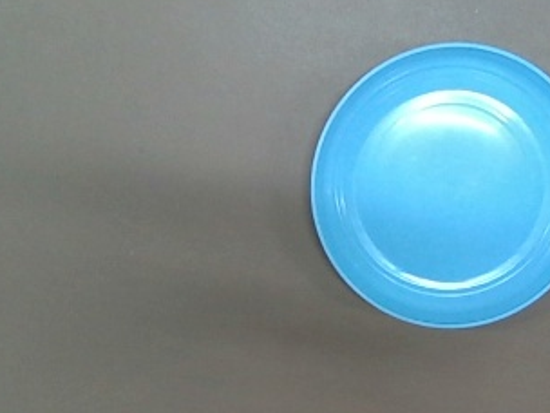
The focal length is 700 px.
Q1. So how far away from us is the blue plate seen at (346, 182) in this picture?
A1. 48.9 cm

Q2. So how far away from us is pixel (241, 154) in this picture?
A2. 50.4 cm

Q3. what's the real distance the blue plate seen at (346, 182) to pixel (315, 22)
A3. 11.1 cm

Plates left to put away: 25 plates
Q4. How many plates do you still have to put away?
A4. 25 plates

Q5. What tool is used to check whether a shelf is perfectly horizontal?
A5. A spirit level

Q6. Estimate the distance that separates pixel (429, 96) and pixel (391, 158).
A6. 5.0 cm

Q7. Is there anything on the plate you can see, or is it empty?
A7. The plate is empty.

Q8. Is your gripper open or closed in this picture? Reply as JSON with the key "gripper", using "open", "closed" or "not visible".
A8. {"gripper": "not visible"}

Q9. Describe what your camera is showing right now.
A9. A shiny blue round plate sits on a plain grey-brown surface, partly cut off by the right edge of the view.

